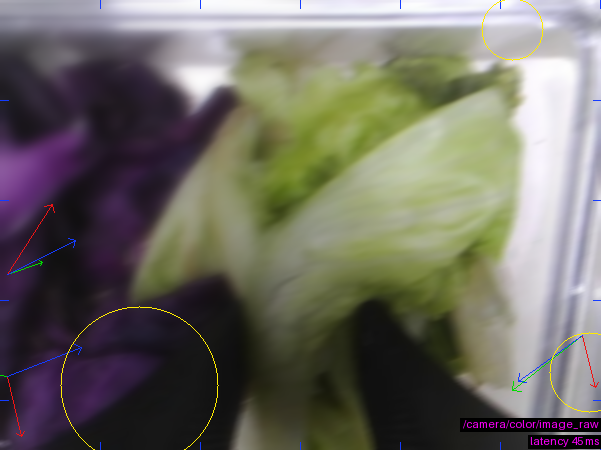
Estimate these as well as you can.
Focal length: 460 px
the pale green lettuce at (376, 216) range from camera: 8.4 centimeters.
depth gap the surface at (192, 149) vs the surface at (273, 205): 2.2 centimeters.
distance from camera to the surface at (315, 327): 9.6 centimeters.
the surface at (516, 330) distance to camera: 14.0 centimeters.
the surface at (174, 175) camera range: 12.0 centimeters.
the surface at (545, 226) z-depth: 13.2 centimeters.
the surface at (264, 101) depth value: 11.6 centimeters.
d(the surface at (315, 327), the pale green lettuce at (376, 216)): 2.9 centimeters.
